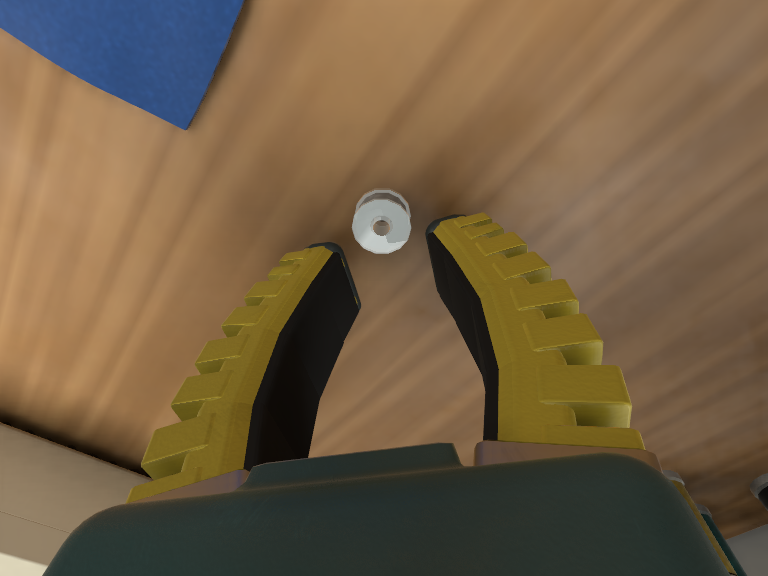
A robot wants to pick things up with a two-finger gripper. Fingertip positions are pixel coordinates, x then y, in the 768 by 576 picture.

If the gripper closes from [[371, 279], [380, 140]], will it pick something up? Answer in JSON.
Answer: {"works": true}

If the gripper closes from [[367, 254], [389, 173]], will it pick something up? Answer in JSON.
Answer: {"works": true}

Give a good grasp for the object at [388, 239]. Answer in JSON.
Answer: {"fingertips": [[322, 211], [440, 223]]}

